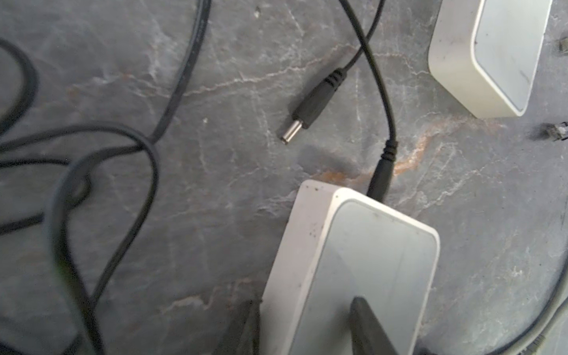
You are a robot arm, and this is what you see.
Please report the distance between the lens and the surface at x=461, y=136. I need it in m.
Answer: 0.158 m
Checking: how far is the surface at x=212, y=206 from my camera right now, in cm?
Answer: 9.3 cm
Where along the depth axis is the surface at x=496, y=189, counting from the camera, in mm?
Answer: 185 mm
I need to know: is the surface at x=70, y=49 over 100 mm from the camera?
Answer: No
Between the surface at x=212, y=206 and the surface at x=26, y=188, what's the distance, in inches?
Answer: 1.8 in
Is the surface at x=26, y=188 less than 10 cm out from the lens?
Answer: Yes
